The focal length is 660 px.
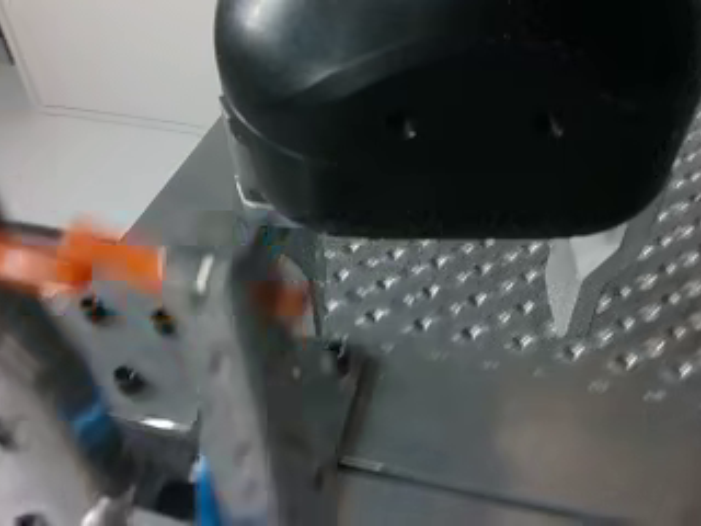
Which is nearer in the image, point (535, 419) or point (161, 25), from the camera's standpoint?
point (535, 419)

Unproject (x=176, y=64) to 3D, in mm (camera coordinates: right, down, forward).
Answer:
(-392, -448, 1551)

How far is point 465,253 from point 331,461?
0.407ft

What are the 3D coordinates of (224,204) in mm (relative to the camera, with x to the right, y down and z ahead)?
(-62, -28, 333)

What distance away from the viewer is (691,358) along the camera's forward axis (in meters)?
0.254

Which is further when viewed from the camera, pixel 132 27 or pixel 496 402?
pixel 132 27

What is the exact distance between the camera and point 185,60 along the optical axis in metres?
1.537

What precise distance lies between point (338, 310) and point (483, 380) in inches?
2.65

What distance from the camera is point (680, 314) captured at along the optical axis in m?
0.272

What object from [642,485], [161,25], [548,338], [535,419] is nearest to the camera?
[642,485]

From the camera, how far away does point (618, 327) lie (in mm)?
267

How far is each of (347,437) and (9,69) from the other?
200.8 cm

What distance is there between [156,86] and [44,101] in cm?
32.6

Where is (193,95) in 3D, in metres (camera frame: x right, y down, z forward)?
(-0.364, -0.391, 1.595)

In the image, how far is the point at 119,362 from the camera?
259mm

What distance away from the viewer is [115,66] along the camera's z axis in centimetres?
159.4

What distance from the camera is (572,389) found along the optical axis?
0.244 m

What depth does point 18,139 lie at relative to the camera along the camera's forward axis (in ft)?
5.423

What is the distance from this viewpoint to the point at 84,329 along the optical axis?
272mm

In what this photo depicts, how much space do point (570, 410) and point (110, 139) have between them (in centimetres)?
159.6

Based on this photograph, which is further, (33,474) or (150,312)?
(150,312)

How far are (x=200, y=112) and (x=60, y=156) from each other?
33.5 cm

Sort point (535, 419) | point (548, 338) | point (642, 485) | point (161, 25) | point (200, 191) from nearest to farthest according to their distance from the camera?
point (642, 485)
point (535, 419)
point (548, 338)
point (200, 191)
point (161, 25)
